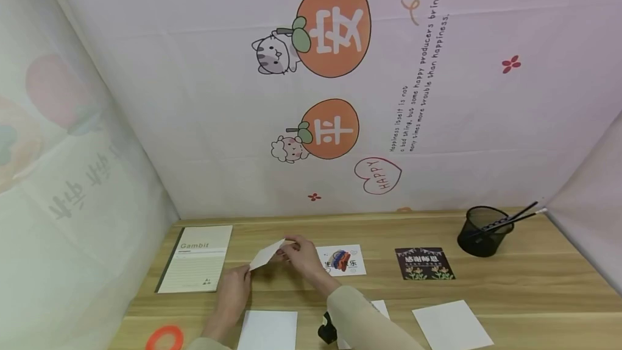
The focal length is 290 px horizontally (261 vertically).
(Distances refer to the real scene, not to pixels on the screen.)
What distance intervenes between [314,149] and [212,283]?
1.352ft

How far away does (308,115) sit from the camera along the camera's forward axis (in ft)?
1.959

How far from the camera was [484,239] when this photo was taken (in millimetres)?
710

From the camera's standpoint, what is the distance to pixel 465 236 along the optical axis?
72.0 centimetres

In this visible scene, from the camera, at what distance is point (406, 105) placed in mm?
576

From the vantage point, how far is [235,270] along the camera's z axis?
0.579 meters

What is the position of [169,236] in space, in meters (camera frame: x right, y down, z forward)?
(-0.390, 0.189, 0.778)

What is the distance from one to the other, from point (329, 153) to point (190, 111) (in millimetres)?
312

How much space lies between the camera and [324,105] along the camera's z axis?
581 mm

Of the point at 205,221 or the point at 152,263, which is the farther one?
the point at 205,221

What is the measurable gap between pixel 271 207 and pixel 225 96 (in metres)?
0.377

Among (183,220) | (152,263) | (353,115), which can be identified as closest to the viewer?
(353,115)

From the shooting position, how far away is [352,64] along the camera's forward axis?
1.707 ft

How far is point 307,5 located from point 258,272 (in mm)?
612

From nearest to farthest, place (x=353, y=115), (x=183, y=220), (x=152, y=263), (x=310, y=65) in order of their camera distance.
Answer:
(x=310, y=65)
(x=353, y=115)
(x=152, y=263)
(x=183, y=220)

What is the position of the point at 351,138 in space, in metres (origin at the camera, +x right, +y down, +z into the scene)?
(0.089, -0.088, 0.639)

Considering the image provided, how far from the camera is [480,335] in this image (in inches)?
21.27

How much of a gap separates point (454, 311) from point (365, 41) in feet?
1.922

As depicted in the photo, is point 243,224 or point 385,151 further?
point 243,224

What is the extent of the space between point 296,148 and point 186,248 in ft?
1.369

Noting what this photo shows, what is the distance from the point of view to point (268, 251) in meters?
0.653

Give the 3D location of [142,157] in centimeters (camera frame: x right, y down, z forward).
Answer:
(-39.4, -4.5, 65.7)

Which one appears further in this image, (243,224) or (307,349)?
(243,224)
